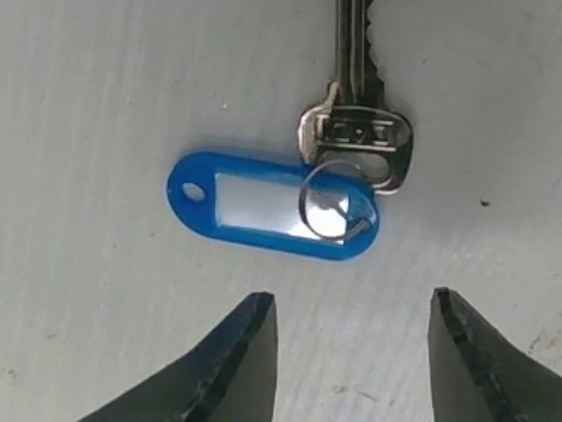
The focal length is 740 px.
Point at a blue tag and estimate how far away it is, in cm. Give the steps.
Position in the image: (233, 193)
Opposite edges: (168, 186), (378, 223)
Size in the image = sqrt((378 - 168)^2 + (223 - 186)^2) = 213 px
Physical size: about 4.9 cm
Depth = focal length * physical size / size in the image = 740 * 4.9 / 213 = 17.0 cm
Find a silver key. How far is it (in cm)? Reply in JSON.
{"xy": [354, 132], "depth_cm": 15.7}
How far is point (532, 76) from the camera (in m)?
0.149
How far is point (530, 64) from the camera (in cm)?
14.8
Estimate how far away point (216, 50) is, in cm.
15.4
